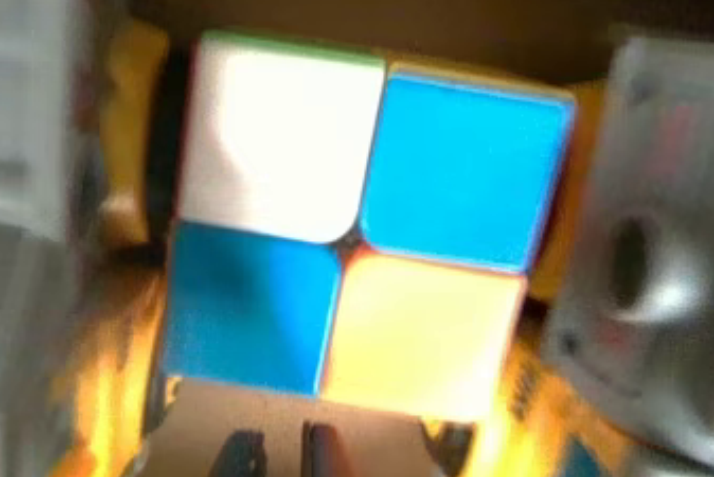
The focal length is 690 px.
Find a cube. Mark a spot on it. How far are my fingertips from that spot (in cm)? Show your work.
Where the fingertips would meet: pixel (261, 466), depth ≈ 9.5 cm
Cube: pixel (284, 98), depth ≈ 9.3 cm
Ahead = object depth - fingertip depth = 9.3 - 9.5 = -0.2 cm
Right of the fingertips ≈ 0.3 cm
Down from the fingertips ≈ -5.0 cm
Distance = √(ahead² + right² + down²) = √((-0.2)² + 0.3² + (-5.0)²) = 5.0 cm
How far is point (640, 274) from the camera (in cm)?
8.6
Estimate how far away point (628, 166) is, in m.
0.091
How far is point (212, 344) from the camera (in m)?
0.102
